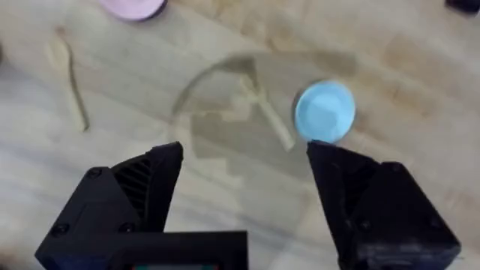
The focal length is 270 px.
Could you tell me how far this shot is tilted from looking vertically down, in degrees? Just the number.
13
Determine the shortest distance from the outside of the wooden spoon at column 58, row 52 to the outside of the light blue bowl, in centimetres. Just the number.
26.2
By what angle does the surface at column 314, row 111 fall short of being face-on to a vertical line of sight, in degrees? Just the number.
5
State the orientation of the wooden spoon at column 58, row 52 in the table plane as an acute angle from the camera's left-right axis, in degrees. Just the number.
74
